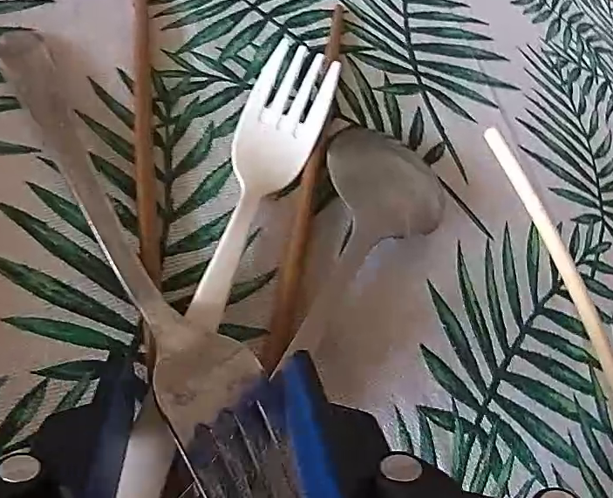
> does the spot at pixel (140, 358) sit further than 7.2cm away from the lens
Yes.
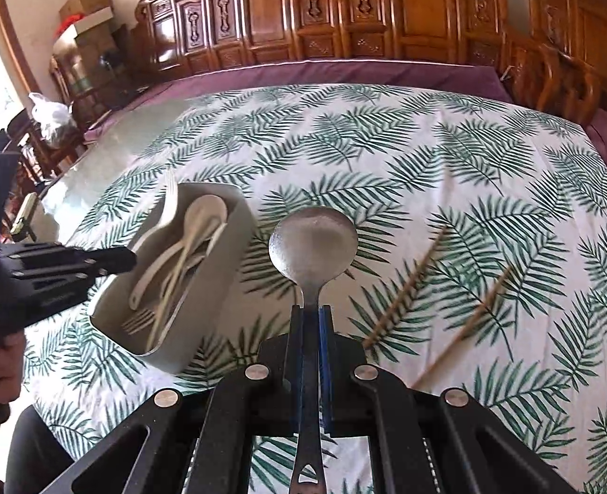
> does the spot at pixel (110, 83) sit further than 250cm away from the lens
No.
